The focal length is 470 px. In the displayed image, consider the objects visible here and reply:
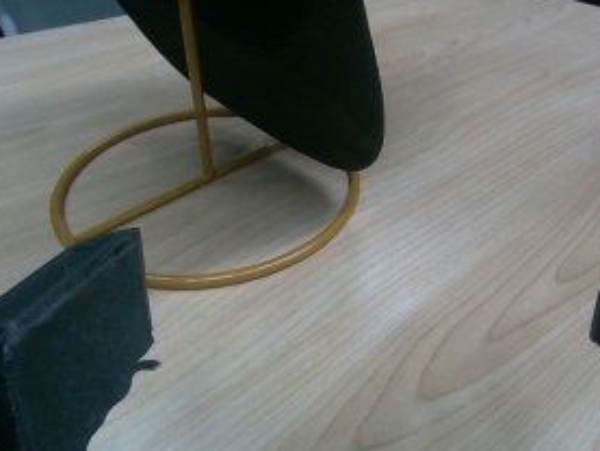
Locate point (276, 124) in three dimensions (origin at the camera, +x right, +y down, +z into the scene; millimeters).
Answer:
(-11, -47, 223)

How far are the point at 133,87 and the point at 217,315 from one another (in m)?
0.234

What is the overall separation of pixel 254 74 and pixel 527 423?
16.9 centimetres

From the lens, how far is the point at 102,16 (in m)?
1.586

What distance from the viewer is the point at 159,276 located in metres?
0.197

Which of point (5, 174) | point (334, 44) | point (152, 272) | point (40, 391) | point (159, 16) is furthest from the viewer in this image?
point (5, 174)

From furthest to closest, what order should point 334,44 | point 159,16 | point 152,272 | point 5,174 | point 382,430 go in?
point 5,174 → point 159,16 → point 152,272 → point 334,44 → point 382,430

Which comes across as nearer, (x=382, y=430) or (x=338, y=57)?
(x=382, y=430)

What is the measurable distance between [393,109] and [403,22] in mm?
191

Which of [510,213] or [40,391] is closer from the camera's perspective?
[40,391]

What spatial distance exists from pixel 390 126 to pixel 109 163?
17.2cm

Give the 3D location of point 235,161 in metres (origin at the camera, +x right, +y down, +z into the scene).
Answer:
(-0.036, -0.036, 0.267)

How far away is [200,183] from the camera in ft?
0.826

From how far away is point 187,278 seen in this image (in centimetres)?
19.5

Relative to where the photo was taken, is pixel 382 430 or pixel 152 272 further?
pixel 152 272

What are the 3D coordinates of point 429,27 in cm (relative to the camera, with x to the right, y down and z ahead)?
(12.8, -19.4, 45.5)

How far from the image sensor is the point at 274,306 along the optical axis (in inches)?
7.38

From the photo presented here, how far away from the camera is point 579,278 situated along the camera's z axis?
0.196m

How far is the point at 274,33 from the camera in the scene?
0.177 m

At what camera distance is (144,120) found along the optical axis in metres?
0.304

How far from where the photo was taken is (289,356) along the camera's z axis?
0.555ft

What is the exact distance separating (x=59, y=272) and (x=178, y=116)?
0.820ft

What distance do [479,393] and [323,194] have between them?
126 mm
